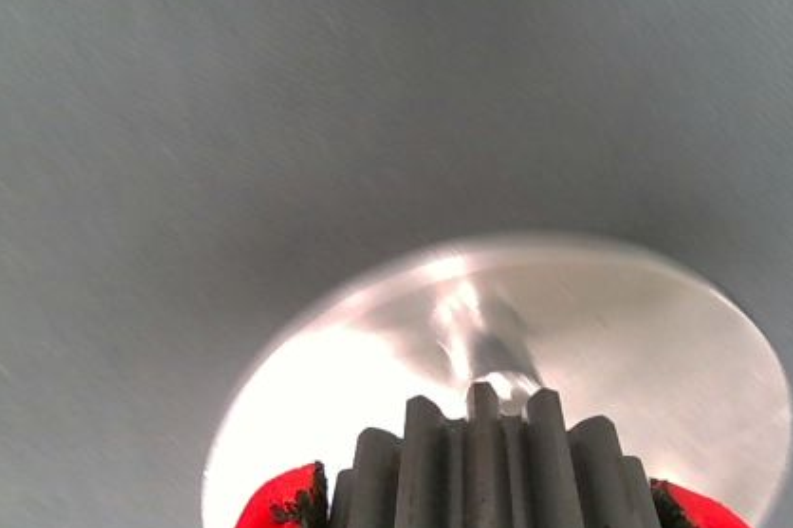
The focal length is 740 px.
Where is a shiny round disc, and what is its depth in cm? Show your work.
Pixel: (602, 321)
Endpoints: (233, 402), (782, 372)
Apparent size = √((782 − 233)² + (402 − 372)²) = 550 px
Real size ≈ 11.6 cm
Depth = focal length × real size ÷ apparent size = 740 × 11.6 ÷ 550 = 15.6 cm
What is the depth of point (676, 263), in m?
0.147
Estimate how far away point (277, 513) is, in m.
0.081
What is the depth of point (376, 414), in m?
0.151
